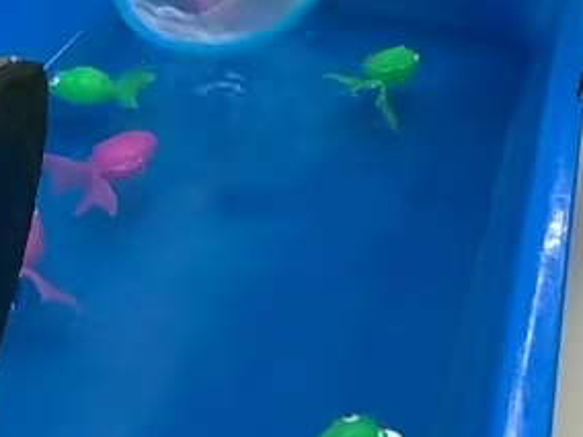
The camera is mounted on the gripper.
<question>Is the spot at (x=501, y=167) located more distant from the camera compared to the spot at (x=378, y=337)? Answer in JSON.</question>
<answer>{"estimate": true}</answer>
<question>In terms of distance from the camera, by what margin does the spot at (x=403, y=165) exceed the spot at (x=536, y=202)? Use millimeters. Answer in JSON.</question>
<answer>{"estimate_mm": 91}</answer>
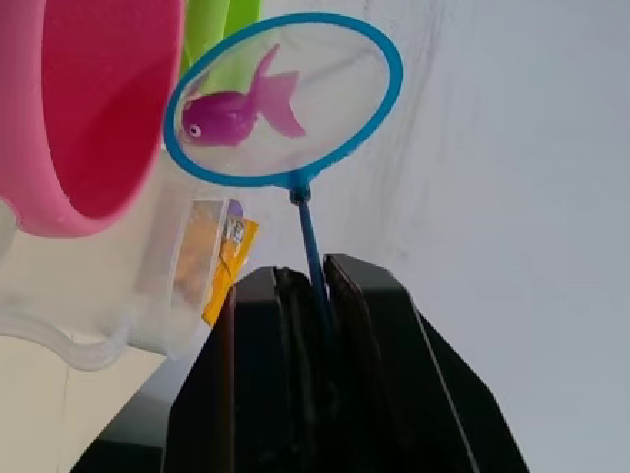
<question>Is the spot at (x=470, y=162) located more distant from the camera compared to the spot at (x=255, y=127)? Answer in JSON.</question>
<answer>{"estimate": true}</answer>
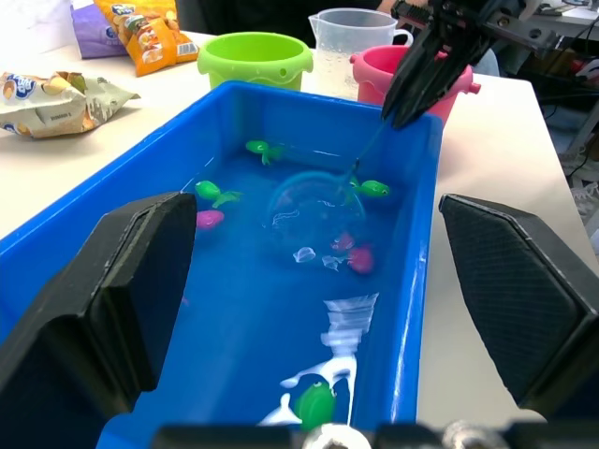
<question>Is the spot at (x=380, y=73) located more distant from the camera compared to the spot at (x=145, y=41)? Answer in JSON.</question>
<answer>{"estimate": false}</answer>
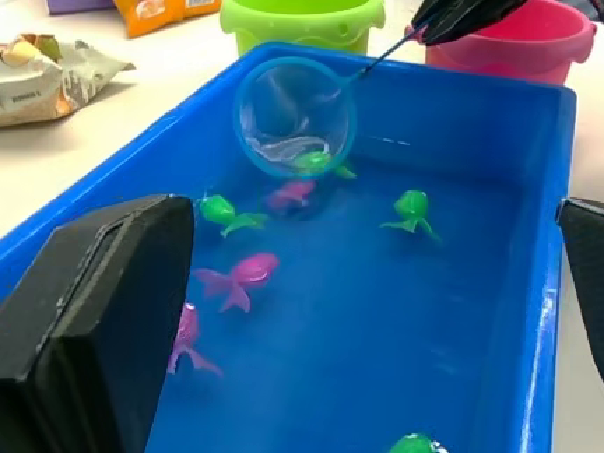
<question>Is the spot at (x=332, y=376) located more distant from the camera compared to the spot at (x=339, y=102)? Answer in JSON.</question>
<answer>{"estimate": false}</answer>
